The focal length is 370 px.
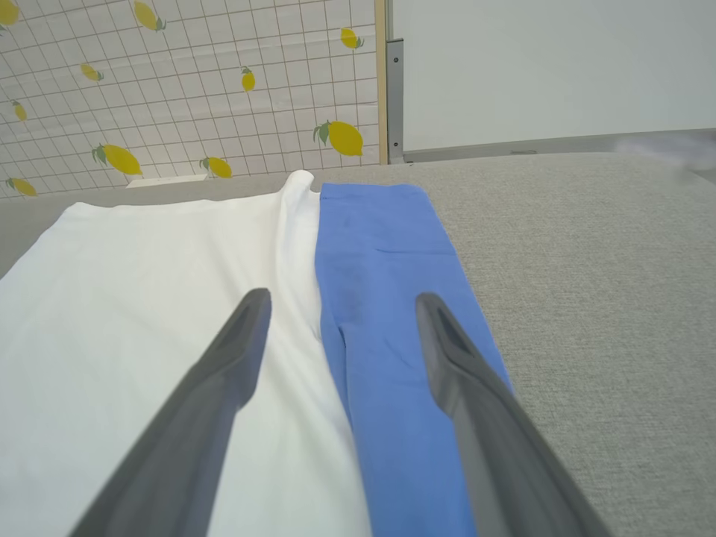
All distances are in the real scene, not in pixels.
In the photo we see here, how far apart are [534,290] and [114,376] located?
10.96 inches

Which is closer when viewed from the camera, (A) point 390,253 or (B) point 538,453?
(B) point 538,453

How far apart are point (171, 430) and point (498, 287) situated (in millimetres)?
236

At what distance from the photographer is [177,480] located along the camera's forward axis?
0.185ft

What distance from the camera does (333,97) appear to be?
0.82 metres

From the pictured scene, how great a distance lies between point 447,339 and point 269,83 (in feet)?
2.82

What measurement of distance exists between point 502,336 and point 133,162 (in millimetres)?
1011

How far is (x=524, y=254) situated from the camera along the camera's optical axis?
0.28m

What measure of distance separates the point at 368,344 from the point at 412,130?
945 mm

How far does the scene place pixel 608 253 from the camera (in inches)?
11.20

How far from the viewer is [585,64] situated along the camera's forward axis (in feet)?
3.09

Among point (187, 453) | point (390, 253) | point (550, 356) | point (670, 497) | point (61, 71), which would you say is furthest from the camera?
point (61, 71)

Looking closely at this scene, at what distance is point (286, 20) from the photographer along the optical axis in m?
0.72

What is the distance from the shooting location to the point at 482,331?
22.8 cm

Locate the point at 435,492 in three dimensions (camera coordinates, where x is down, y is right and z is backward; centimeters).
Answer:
(9.6, 3.3, -16.1)

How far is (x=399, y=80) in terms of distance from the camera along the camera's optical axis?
3.090 feet

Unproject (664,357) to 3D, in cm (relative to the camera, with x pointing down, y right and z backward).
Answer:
(5.0, 17.2, -21.6)

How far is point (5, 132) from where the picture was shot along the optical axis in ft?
2.79

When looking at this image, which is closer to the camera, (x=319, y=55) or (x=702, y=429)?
(x=702, y=429)

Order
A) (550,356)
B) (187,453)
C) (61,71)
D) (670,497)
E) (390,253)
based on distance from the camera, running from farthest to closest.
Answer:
1. (61,71)
2. (390,253)
3. (550,356)
4. (670,497)
5. (187,453)

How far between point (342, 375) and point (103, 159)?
3.348 ft

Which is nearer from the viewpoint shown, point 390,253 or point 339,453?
point 339,453

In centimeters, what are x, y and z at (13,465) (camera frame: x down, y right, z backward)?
(10.9, -19.1, -18.5)
